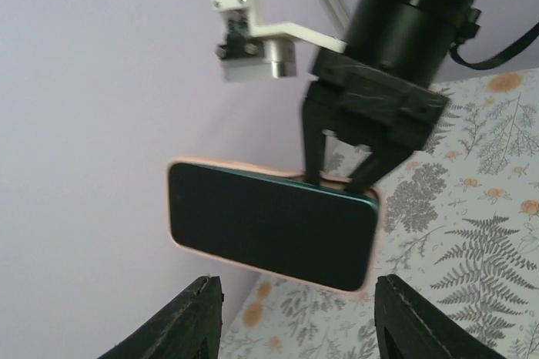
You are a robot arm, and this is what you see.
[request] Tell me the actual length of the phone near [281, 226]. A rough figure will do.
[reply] 146 mm
